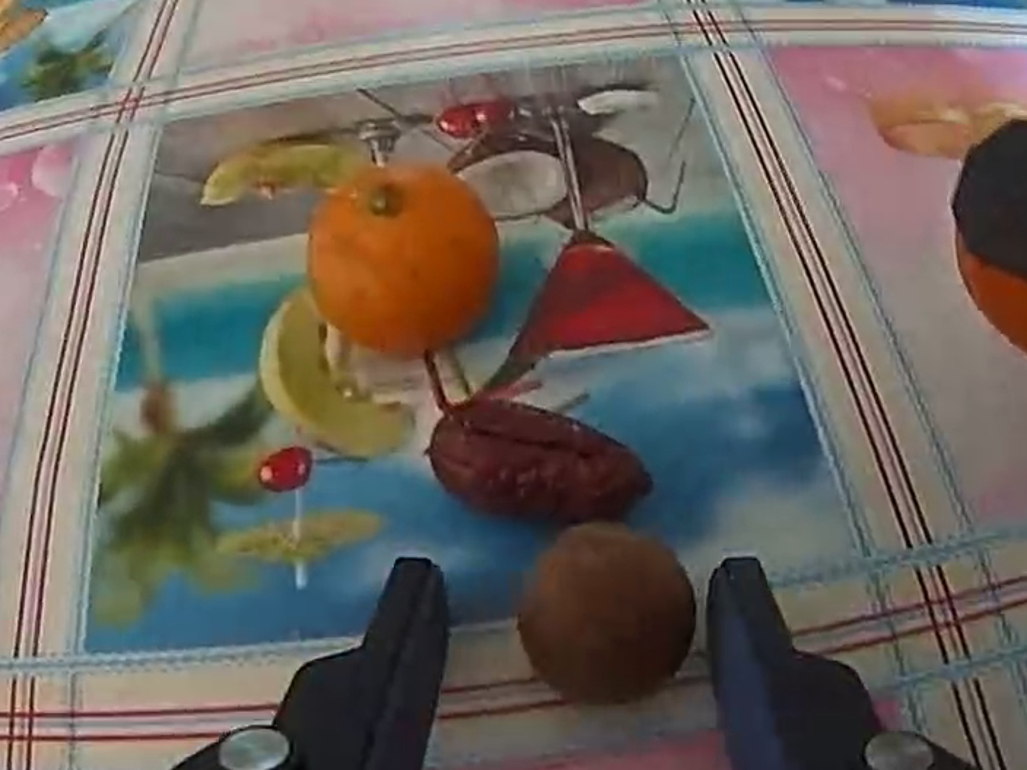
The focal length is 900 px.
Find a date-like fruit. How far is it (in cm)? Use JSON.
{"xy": [504, 457], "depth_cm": 12.5}
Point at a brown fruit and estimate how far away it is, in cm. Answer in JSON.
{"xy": [609, 595], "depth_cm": 10.8}
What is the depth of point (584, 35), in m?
0.204
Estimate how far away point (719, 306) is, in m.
0.156
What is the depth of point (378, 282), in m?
0.135
